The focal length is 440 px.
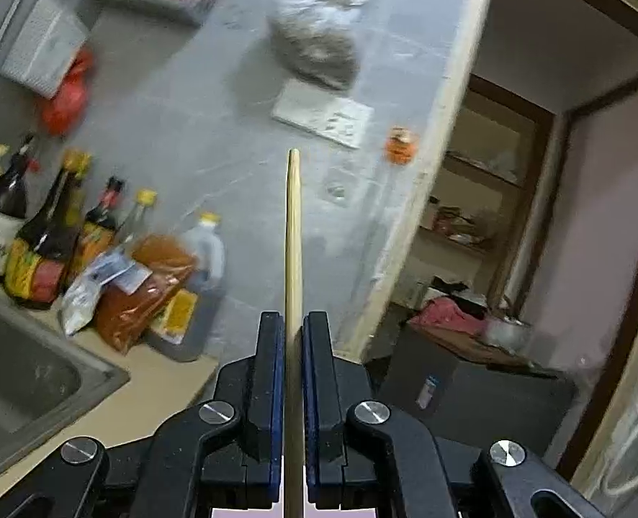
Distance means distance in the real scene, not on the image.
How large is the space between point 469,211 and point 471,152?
306mm

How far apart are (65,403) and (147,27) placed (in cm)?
74.4

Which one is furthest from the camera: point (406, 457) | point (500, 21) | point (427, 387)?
point (500, 21)

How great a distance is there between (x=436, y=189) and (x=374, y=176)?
145.1 centimetres

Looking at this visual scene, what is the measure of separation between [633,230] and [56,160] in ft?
5.53

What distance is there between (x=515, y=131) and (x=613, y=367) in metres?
1.57

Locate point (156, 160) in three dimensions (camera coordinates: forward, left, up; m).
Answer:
(0.790, 0.310, 0.185)

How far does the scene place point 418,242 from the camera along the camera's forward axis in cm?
214.8

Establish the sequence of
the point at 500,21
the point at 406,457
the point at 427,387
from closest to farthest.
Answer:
the point at 406,457
the point at 427,387
the point at 500,21

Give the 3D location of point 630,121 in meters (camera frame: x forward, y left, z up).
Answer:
(1.374, -1.253, 0.499)

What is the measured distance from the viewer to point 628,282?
1.19 m

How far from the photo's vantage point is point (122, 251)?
2.283 ft

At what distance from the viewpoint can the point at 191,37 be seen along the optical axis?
2.564 ft

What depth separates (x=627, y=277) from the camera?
3.937 ft

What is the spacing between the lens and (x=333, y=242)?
80.8cm

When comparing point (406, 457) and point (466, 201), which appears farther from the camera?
point (466, 201)

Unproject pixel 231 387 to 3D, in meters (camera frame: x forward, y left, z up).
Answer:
(0.093, 0.019, -0.029)

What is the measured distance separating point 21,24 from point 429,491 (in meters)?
0.85

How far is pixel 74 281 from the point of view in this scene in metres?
0.63

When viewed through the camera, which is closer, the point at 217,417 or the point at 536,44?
the point at 217,417

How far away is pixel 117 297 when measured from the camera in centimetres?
65.2

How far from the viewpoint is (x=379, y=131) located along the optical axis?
2.629 ft
